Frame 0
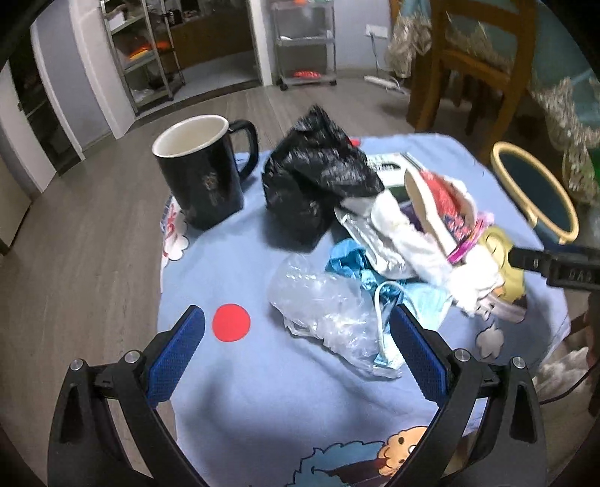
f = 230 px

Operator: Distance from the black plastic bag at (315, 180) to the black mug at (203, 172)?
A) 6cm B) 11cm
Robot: B)
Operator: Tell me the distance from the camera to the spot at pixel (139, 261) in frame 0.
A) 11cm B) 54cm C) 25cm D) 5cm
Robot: B)
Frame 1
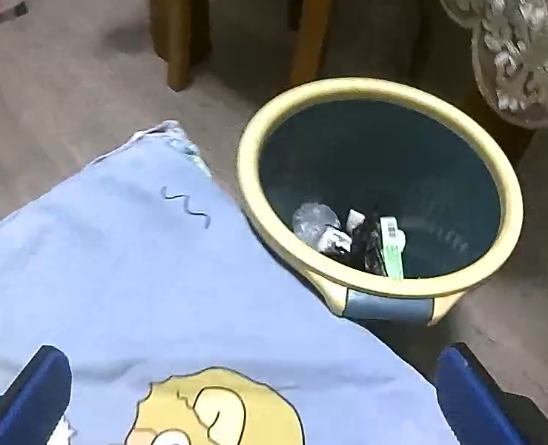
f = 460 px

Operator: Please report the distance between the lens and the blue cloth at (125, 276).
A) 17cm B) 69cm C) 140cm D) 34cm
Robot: D)
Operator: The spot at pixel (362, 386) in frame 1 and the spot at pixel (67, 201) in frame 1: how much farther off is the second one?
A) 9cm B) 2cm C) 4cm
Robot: A)
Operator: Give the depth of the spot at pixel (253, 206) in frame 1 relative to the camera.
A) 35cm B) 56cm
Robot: A)
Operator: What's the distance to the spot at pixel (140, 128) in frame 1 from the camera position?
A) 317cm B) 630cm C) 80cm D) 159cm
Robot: C)
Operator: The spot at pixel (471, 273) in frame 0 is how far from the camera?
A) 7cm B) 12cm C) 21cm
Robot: C)
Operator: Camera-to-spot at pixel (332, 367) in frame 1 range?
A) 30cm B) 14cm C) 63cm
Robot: A)
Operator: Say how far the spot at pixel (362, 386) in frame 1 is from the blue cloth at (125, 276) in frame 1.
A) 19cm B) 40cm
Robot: A)
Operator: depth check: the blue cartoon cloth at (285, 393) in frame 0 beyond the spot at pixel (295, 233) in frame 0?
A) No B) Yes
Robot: A)
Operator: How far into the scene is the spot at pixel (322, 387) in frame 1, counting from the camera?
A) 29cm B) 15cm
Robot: A)
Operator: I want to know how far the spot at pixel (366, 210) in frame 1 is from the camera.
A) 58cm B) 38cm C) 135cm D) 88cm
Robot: A)
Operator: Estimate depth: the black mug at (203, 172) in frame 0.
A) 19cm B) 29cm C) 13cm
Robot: A)
